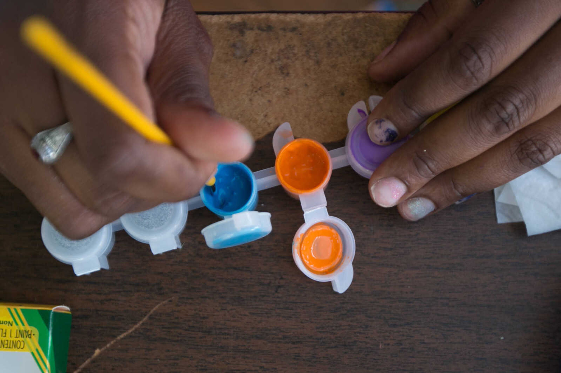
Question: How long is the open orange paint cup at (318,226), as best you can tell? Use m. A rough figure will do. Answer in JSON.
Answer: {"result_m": 0.07}

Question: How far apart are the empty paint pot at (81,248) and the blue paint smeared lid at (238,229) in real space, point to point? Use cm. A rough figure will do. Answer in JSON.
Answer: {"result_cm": 7}

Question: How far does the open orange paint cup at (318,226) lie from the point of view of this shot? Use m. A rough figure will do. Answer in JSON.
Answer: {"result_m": 0.20}

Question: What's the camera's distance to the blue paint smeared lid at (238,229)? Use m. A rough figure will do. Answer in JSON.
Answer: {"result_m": 0.18}

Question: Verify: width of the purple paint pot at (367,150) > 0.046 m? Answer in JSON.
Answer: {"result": false}

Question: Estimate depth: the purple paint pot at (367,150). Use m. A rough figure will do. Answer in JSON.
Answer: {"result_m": 0.20}

